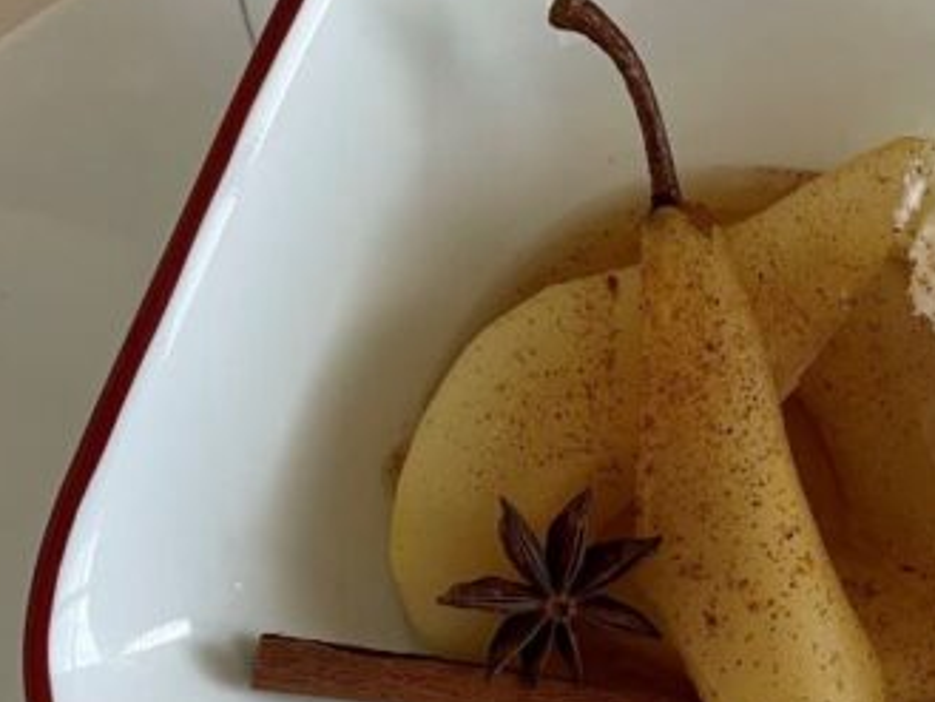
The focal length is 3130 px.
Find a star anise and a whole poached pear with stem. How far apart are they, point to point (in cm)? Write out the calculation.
Star anise: at (555, 589), depth: about 42.7 cm
Whole poached pear with stem: at (746, 561), depth: about 41.9 cm
Difference in the image plane: about 2.6 cm
Depth difference = 42.7 - 41.9 = 0.8 cm
Total distance = sqrt(difference in the image plane^2 + depth difference^2) = sqrt(2.6^2 + 0.8^2) = 2.7 cm
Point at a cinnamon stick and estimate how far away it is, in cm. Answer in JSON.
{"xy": [481, 692], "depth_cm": 42.9}
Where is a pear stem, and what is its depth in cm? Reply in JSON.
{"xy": [632, 83], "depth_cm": 41.5}
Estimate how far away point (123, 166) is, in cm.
43.6
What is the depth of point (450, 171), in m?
0.439
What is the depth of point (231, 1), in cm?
43.7
